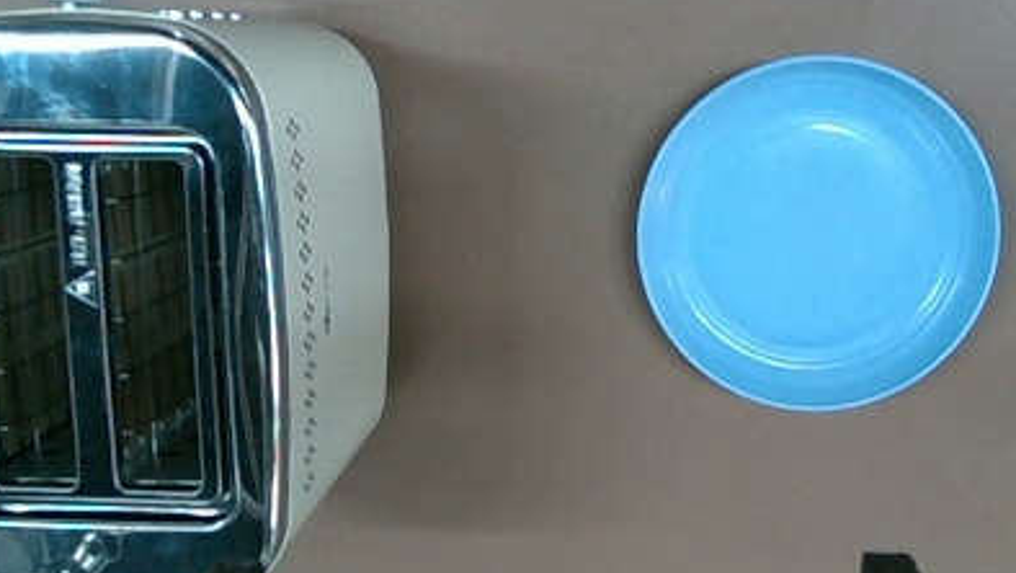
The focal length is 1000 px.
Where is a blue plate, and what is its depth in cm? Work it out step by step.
Position in the image: (818, 215)
Edge pixels: (638, 233), (999, 233)
Apparent span = 999 - 638 = 361 px
Physical span ~ 19.9 cm
Distance from the camera = focal length * physical span / apparent span = 1000 * 19.9 / 361 = 55.1 cm
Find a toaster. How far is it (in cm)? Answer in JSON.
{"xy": [143, 197], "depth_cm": 41.1}
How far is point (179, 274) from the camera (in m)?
0.439
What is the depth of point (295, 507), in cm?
43.1
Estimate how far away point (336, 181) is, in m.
0.470
